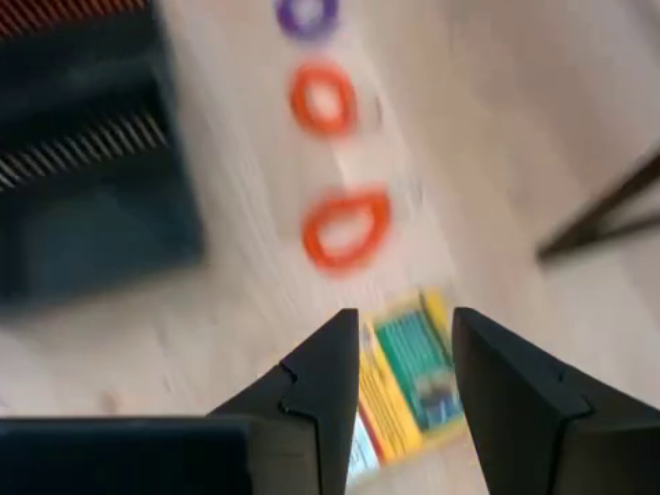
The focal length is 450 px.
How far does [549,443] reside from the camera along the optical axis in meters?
0.059

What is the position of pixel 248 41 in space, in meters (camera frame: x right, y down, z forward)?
(-0.057, -0.144, 0.315)

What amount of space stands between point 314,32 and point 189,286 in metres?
0.194

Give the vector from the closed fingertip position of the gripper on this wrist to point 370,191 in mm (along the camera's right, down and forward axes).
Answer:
(7, -54, 167)

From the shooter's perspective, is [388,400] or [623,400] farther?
[388,400]

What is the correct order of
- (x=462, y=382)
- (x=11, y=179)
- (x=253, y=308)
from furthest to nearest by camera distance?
1. (x=11, y=179)
2. (x=253, y=308)
3. (x=462, y=382)

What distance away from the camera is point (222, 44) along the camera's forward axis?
0.316m

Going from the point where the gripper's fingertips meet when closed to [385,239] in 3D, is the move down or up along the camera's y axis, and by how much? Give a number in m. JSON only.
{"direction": "up", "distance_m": 0.023}

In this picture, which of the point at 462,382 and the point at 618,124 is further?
the point at 618,124

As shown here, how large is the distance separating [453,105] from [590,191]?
104mm

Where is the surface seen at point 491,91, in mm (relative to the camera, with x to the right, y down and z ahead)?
(109, -105, 291)

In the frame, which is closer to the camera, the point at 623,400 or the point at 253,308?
the point at 623,400

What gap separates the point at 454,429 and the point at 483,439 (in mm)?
166

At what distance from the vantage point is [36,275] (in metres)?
0.273

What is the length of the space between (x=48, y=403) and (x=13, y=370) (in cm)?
3.0

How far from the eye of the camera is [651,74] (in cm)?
28.7

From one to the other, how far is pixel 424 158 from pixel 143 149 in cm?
17.7

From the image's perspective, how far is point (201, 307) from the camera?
0.262 metres

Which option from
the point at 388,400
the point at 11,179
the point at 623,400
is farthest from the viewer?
the point at 11,179

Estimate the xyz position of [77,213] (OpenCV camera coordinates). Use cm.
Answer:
(-15.5, -2.1, 28.3)

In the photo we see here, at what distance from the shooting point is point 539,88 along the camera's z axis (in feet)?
0.950

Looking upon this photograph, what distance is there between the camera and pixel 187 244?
27.2 cm

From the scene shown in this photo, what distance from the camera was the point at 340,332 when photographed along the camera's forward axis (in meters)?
0.089

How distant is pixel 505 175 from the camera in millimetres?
273

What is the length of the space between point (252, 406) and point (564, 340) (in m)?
0.232

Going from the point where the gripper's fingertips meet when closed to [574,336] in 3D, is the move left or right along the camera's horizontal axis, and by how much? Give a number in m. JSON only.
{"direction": "right", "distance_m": 0.120}

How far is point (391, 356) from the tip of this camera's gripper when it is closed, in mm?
145
